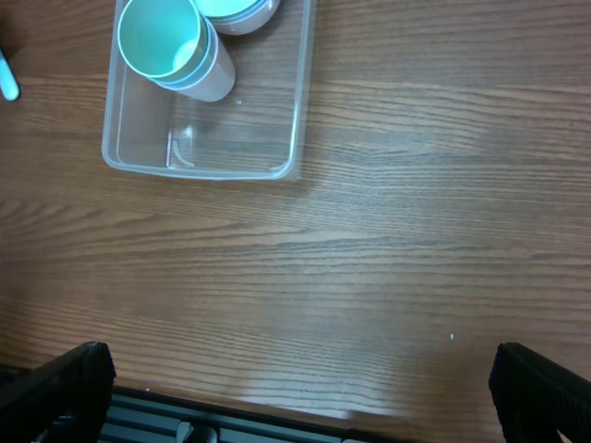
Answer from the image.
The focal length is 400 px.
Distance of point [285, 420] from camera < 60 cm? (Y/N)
Y

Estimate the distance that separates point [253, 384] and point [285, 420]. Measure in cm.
Roughly 5 cm in a straight line.

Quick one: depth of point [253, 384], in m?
Somewhere near 0.43 m.

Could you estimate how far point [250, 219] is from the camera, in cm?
Depth: 44 cm.

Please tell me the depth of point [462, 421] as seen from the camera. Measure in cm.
Its depth is about 39 cm.

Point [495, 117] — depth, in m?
Close to 0.40 m.

